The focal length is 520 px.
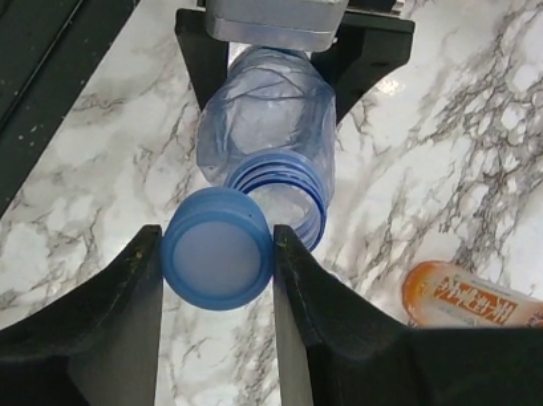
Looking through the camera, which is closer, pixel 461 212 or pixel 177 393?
pixel 177 393

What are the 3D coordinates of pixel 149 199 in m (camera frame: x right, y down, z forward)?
(-0.102, -0.003, 0.429)

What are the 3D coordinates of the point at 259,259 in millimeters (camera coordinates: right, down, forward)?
(-3, 15, 142)

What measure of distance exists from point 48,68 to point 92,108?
1.81 inches

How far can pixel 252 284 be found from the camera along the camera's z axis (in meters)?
0.14

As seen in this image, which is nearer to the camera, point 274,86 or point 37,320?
point 37,320

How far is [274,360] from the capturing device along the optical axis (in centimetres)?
48.3

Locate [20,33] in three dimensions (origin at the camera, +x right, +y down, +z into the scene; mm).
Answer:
(-194, -130, 383)

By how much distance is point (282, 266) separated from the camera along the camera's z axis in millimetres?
117

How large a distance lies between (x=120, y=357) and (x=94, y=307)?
10mm

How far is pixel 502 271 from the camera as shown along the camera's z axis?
0.55 meters

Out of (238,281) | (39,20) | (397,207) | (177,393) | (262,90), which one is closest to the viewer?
(238,281)

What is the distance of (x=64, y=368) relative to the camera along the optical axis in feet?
0.21

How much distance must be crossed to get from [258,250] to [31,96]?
1.087ft

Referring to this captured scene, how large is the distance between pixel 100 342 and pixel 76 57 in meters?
0.37

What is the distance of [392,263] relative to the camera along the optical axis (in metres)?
0.51

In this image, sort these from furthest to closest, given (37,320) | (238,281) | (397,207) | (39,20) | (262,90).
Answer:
(397,207) → (39,20) → (262,90) → (238,281) → (37,320)

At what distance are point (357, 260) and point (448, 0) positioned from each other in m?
0.26

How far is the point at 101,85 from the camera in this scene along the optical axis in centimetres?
40.6

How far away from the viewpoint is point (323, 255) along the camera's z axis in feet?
1.59

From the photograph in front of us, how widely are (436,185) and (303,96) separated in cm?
33.3

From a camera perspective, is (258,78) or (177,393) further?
(177,393)

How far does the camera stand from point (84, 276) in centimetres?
42.1
